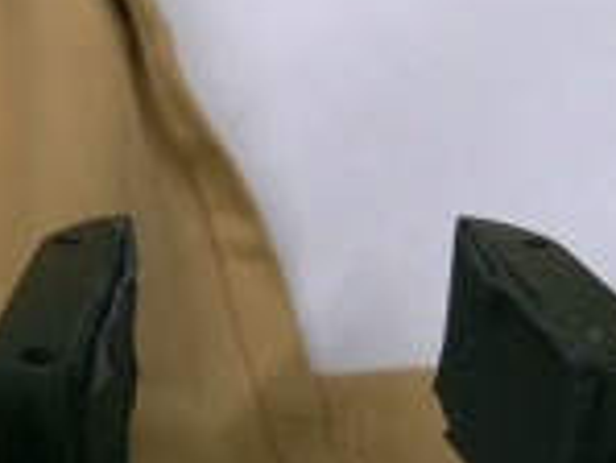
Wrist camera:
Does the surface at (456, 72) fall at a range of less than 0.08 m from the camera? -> no
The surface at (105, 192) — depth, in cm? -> approx. 15.1 cm
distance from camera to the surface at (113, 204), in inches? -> approx. 5.9 in
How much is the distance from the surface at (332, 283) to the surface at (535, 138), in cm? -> approx. 4.6 cm
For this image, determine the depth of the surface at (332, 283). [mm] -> approx. 147 mm
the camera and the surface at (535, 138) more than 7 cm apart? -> yes
